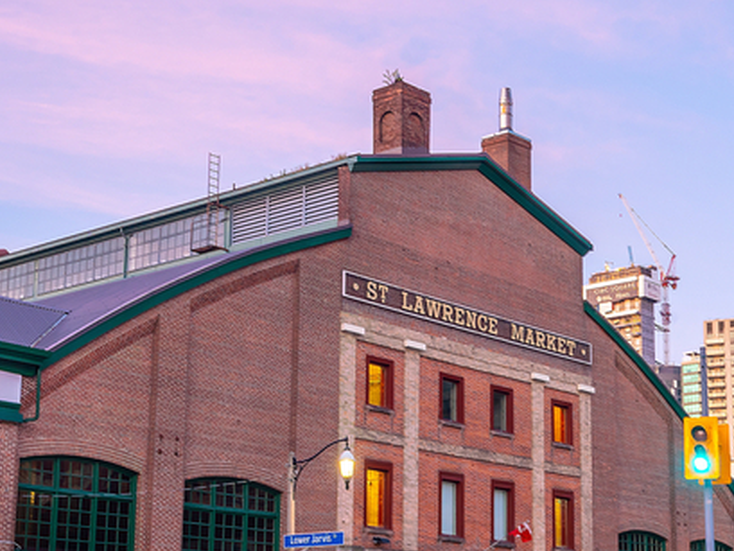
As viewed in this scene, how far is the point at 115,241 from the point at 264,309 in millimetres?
12661

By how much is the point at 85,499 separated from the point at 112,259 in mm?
18129

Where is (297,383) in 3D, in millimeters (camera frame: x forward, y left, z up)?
(47030, 2378, -3694)

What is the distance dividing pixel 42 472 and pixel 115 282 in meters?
16.2

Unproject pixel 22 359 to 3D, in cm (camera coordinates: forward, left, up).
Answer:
(3906, 961, -239)

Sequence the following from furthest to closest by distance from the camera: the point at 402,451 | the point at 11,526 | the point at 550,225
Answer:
the point at 550,225 > the point at 402,451 > the point at 11,526

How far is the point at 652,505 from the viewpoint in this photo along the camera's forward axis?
61.0 meters

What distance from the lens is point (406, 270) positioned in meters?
52.1

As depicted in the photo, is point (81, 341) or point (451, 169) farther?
point (451, 169)

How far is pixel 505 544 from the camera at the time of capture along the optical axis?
175 feet

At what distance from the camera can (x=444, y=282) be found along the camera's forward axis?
5353cm

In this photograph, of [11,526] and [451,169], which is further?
[451,169]

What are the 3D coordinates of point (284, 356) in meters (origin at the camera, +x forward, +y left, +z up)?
(47.11, 2.80, -2.78)

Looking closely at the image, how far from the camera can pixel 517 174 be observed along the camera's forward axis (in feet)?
198

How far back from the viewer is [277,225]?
53.3 m

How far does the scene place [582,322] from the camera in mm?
59926

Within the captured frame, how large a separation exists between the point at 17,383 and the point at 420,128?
22343mm

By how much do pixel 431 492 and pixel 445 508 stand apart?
1.32 metres

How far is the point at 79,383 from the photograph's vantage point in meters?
40.9

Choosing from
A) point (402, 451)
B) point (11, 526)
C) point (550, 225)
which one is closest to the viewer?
point (11, 526)

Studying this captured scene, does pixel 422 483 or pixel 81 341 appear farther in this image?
pixel 422 483

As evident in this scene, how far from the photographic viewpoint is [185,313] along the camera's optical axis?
1742 inches

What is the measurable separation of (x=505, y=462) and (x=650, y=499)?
10256mm
